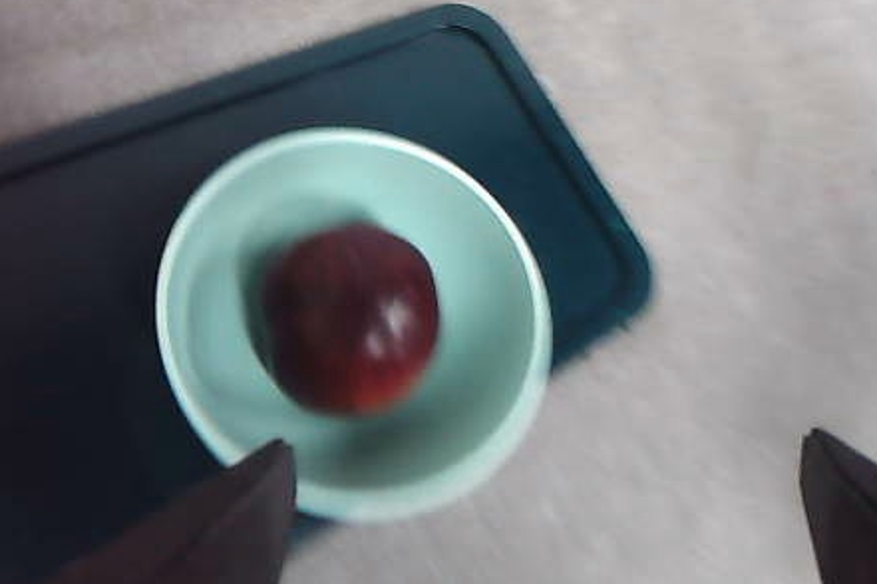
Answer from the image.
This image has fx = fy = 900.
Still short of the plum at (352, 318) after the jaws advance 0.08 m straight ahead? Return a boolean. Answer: true
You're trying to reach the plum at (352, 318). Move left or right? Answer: left
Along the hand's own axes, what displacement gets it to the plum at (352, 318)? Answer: left: 0.064 m, then down: 0.051 m, then forward: 0.153 m
